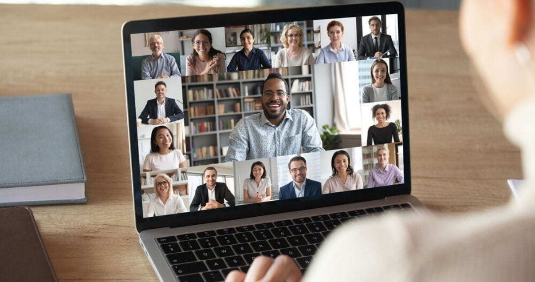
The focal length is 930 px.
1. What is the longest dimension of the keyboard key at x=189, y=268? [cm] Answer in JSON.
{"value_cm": 3.0}
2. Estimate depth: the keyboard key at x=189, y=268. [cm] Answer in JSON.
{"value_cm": 85.5}
